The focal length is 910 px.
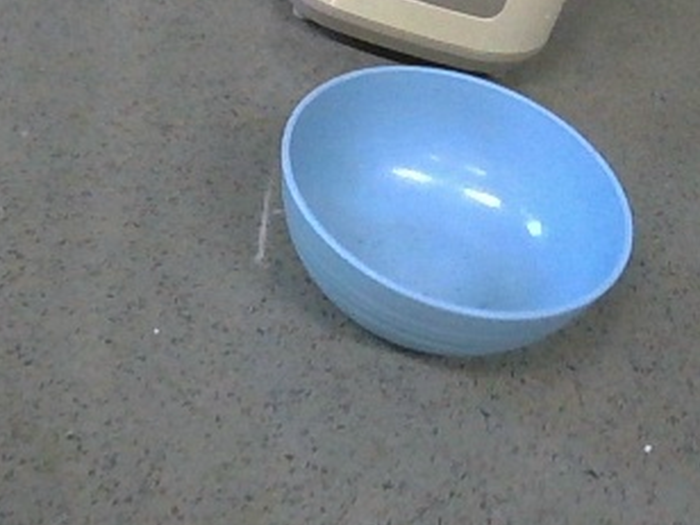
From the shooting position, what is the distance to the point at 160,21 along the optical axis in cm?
47.6

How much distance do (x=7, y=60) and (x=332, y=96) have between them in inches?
6.69

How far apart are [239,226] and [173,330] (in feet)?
0.214

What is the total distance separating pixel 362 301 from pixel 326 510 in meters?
0.070

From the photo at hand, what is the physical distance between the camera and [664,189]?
471 millimetres

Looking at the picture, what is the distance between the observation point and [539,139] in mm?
389

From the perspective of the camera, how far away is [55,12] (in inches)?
18.11

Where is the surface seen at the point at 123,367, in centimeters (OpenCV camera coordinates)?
(-8.0, 3.7, 31.5)

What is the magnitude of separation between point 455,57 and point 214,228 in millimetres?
172

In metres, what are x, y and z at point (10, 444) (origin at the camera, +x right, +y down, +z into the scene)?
(-0.109, 0.059, 0.283)

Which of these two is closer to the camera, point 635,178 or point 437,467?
point 437,467

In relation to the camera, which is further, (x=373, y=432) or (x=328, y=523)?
(x=373, y=432)

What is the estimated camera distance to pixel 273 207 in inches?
15.47

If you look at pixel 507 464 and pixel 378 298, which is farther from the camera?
pixel 507 464

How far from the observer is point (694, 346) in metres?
0.392

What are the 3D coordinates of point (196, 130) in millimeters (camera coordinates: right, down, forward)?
(-71, -61, 418)

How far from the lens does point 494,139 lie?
0.399m

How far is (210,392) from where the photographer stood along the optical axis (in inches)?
12.46

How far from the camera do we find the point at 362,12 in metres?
0.463

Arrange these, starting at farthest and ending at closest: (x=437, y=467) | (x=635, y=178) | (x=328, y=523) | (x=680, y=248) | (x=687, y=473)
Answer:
1. (x=635, y=178)
2. (x=680, y=248)
3. (x=687, y=473)
4. (x=437, y=467)
5. (x=328, y=523)

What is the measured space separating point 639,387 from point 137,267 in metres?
0.204

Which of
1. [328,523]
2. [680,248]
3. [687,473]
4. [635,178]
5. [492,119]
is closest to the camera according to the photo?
[328,523]

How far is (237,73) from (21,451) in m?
0.238
